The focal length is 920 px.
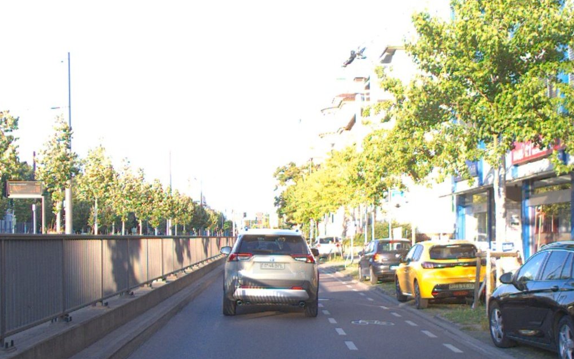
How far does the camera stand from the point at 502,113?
17.0 metres

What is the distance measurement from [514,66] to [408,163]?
9.10m

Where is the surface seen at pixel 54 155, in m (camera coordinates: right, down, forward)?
(-10.28, -1.01, 40.57)

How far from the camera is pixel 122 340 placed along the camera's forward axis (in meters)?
11.9

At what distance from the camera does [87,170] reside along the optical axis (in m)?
51.0

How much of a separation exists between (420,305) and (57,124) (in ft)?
82.6

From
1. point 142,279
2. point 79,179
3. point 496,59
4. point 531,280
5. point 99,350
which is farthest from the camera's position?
point 79,179

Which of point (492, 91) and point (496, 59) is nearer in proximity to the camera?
point (496, 59)

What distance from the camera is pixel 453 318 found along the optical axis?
16857mm

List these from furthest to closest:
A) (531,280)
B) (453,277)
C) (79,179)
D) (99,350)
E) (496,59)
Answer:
1. (79,179)
2. (453,277)
3. (496,59)
4. (531,280)
5. (99,350)

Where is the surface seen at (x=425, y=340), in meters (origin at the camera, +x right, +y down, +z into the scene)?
(2.14, 2.38, 14.12)

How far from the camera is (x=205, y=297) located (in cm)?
2272

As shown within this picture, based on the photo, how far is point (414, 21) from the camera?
51.2 ft

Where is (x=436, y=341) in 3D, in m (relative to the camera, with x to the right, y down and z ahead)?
(2.31, 2.38, 14.06)

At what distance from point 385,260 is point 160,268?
1196cm

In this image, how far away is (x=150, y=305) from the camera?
1671 cm

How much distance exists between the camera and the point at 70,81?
45.0 meters

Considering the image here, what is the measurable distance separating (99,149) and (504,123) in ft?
122

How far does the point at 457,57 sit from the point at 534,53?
1.32 meters

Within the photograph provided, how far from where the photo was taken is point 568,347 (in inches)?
423

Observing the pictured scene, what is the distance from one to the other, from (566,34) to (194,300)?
33.2 ft

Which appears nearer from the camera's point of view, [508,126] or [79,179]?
[508,126]
